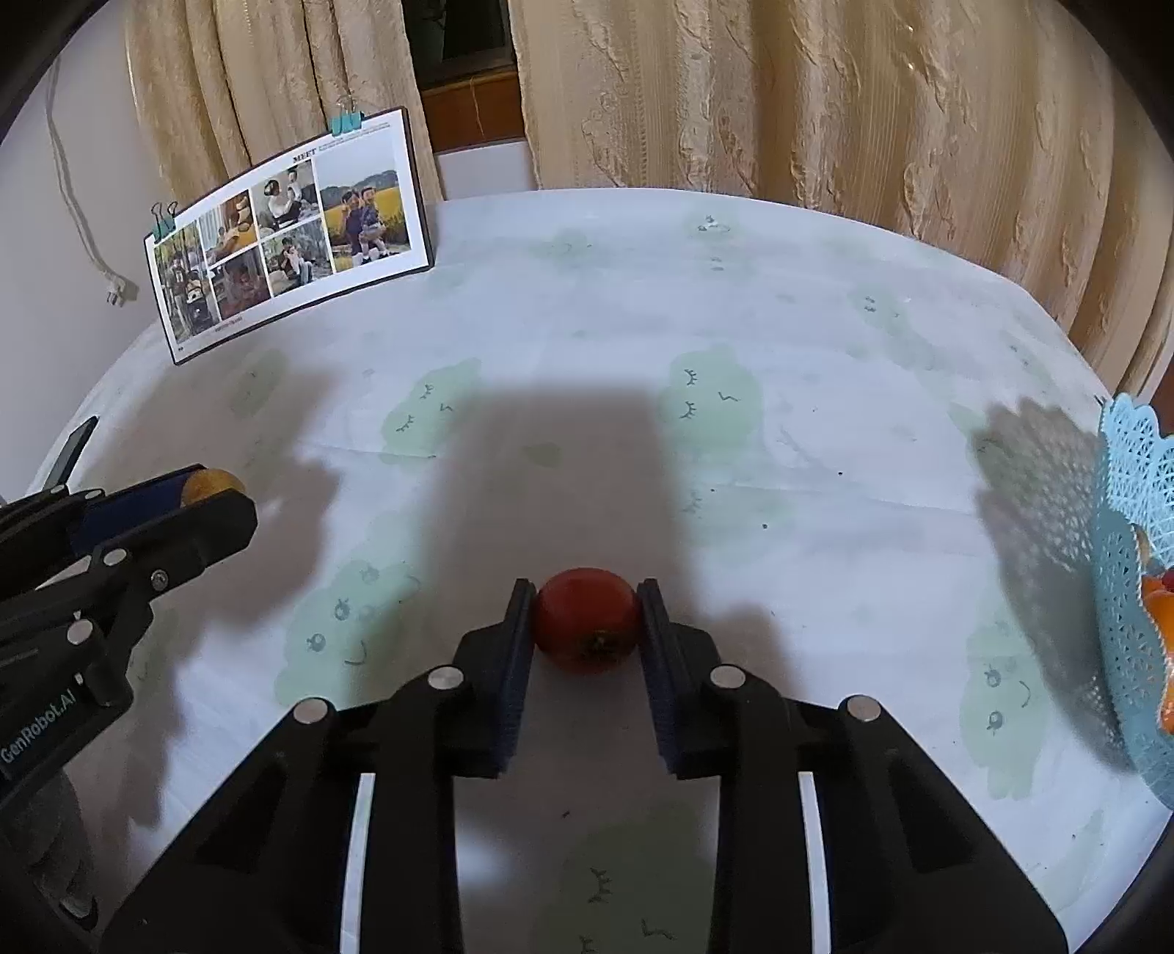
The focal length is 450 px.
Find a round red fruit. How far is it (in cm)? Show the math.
Location: (587, 619)
Endpoints: (586, 567), (586, 673)
Apparent size = 673 - 567 = 106 px
True size ≈ 2.7 cm
Depth = focal length × true size / apparent size = 450 × 2.7 / 106 = 11.5 cm
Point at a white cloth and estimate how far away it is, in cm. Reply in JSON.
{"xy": [587, 329], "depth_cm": 22.4}
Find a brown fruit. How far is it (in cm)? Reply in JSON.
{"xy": [208, 484], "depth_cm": 10.2}
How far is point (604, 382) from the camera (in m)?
0.195
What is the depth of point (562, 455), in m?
0.170
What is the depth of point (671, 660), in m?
0.085
